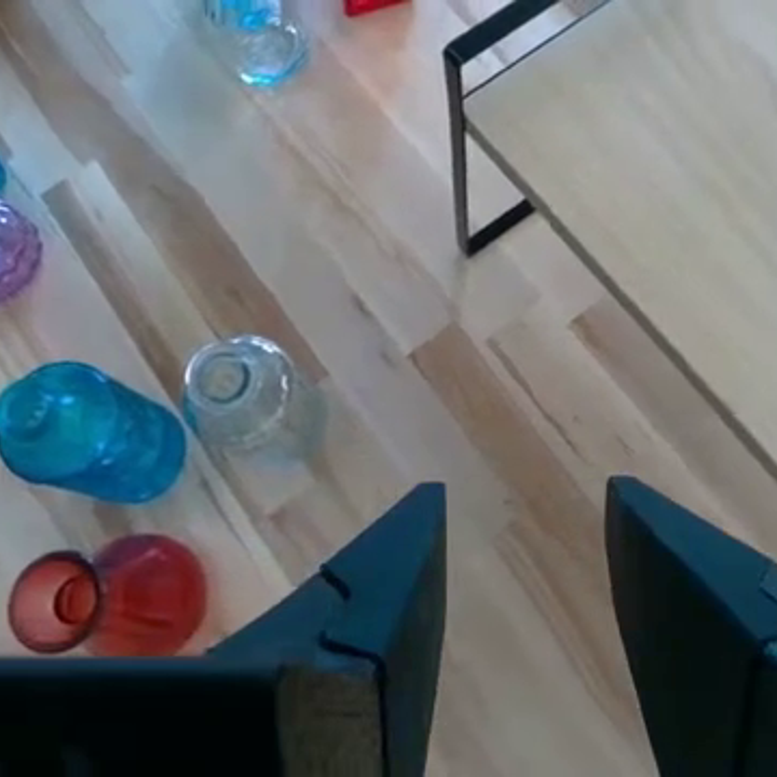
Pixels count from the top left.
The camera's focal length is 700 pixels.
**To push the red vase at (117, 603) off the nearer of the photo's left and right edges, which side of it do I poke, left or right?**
Right.

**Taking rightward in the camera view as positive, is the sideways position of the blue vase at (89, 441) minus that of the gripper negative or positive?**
Negative.

